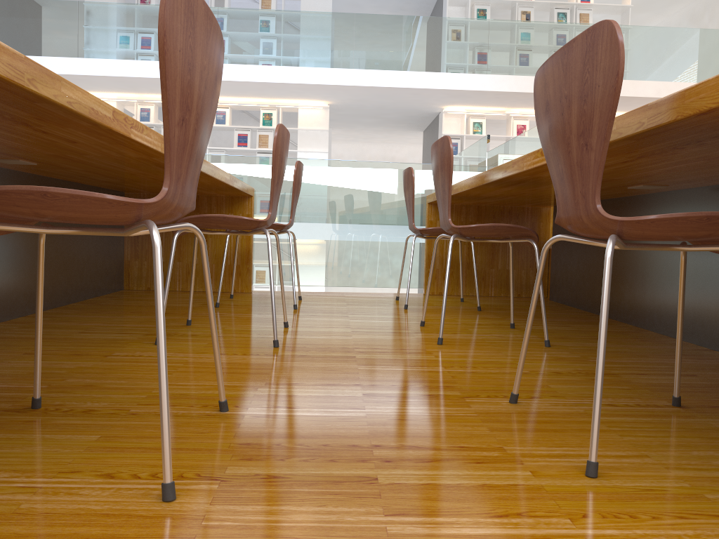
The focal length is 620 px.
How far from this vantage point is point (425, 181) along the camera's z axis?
3.82m

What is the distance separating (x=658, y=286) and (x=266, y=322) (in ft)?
5.09

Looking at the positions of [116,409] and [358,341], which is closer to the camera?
[116,409]

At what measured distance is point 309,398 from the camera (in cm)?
133

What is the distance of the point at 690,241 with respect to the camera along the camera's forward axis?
1270mm

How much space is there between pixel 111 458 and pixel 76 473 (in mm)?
65

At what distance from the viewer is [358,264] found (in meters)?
3.79

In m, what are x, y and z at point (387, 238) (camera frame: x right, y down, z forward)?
(0.17, -0.19, 3.81)

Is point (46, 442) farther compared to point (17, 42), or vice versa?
point (17, 42)

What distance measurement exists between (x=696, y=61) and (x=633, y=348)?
8.10 meters

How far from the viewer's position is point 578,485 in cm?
90

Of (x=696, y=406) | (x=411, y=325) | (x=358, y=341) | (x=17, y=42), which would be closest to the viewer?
(x=696, y=406)

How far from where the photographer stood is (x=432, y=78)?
328 inches

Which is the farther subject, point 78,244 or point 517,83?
point 517,83

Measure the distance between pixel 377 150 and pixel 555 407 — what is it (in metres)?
12.7

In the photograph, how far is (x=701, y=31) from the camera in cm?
854

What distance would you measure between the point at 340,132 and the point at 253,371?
36.1 feet

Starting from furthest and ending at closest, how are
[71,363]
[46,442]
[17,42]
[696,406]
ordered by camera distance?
[17,42]
[71,363]
[696,406]
[46,442]

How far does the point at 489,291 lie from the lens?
12.5ft

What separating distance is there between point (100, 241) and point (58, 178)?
22.8 inches

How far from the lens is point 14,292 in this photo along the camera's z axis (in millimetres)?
2338

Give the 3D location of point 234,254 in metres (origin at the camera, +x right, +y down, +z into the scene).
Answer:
(-0.72, -0.09, 3.58)

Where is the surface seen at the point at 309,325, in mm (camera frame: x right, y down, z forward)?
(-192, 216, 2381)
